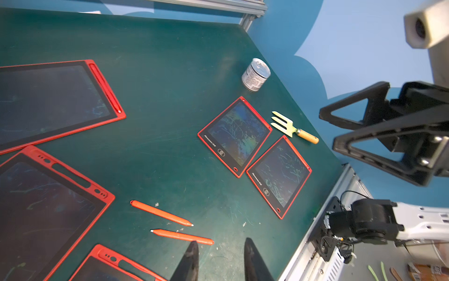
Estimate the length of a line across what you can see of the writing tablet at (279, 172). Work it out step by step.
Actual span ≈ 14.2 cm
Endpoints: (264, 153), (296, 195)
Span in the image = √((296 − 264)² + (195 − 153)²) = 53 px
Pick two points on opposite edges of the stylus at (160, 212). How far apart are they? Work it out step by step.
Actual span ≈ 11.6 cm
Endpoints: (130, 201), (193, 225)
Span in the image = √((193 − 130)² + (225 − 201)²) = 67 px
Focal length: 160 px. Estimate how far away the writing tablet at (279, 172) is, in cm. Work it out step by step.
Distance = focal length × actual span / span in the image = 160 × 14.2 / 53 = 42.9 cm
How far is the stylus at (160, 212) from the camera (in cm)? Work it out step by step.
Distance = focal length × actual span / span in the image = 160 × 11.6 / 67 = 27.7 cm
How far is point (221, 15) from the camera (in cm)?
58.7
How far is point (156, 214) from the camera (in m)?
0.275
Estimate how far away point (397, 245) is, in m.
0.560
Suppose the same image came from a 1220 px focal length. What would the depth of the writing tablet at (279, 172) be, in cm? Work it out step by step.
Distance = focal length × actual span / span in the image = 1220 × 14.2 / 53 = 326.9 cm
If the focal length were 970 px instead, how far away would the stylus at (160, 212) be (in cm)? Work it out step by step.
Distance = focal length × actual span / span in the image = 970 × 11.6 / 67 = 167.9 cm
